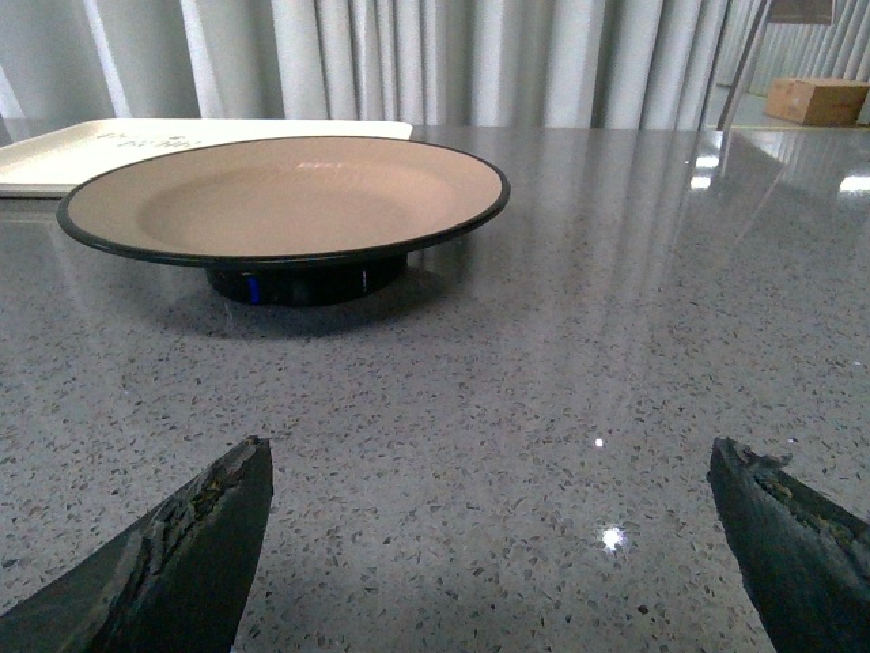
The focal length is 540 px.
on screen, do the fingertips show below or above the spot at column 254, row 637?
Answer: above
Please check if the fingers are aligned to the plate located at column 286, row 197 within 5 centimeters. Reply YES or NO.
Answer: NO
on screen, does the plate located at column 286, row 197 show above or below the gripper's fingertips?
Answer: above
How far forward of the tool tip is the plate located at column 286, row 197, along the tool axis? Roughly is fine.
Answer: 11 inches
